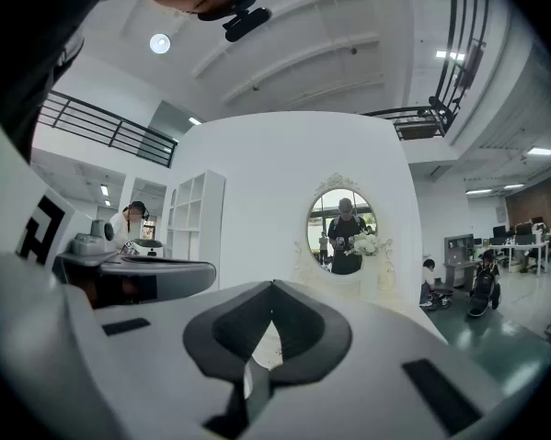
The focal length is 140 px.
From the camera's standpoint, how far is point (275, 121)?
1189mm

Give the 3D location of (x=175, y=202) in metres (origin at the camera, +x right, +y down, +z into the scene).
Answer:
(-1.305, -0.219, 1.568)

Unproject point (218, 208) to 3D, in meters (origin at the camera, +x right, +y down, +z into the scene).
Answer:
(-0.587, -0.121, 1.363)

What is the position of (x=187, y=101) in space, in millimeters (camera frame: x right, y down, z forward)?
(-2687, -3568, 2951)

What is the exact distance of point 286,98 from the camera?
3556 millimetres

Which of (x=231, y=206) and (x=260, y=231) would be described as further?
(x=231, y=206)

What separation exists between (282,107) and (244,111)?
1.379 m

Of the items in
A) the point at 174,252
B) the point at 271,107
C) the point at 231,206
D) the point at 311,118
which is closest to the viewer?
the point at 311,118

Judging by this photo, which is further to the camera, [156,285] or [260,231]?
[260,231]

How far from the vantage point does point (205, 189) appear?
126.1cm

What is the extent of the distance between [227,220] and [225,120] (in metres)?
1.546

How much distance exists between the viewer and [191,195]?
1388 mm

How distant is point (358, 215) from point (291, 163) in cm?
62.0

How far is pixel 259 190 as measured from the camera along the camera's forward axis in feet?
3.751

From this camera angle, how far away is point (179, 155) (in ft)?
8.130

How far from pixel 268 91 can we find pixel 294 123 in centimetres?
383.2

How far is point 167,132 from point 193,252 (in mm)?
4652

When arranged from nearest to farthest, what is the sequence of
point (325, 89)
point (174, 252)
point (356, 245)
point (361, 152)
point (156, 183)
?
point (356, 245) < point (361, 152) < point (174, 252) < point (156, 183) < point (325, 89)

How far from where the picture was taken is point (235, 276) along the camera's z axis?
117.3cm

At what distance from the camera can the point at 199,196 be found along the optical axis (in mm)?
1380

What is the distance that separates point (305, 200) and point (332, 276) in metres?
0.512

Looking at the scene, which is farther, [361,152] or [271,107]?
[271,107]

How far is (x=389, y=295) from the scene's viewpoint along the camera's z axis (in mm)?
567
